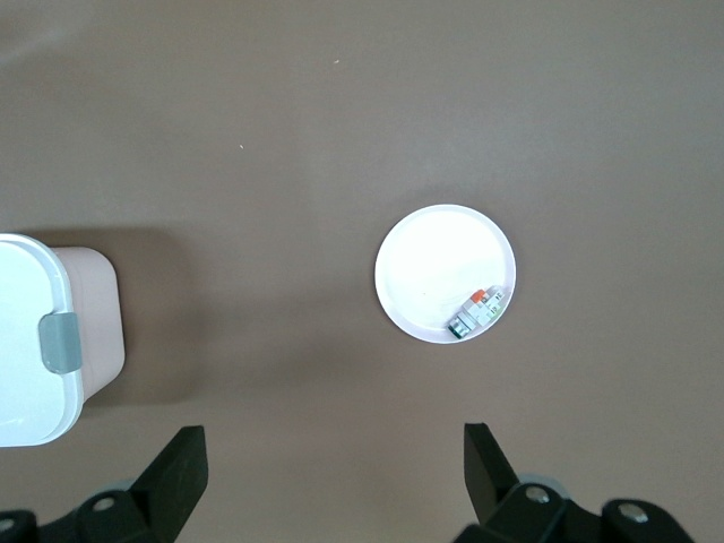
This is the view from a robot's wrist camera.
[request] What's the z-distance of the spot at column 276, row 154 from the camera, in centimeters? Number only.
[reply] 58.4
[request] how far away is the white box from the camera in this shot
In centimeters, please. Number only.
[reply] 46.7
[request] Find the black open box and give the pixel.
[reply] black open box not found
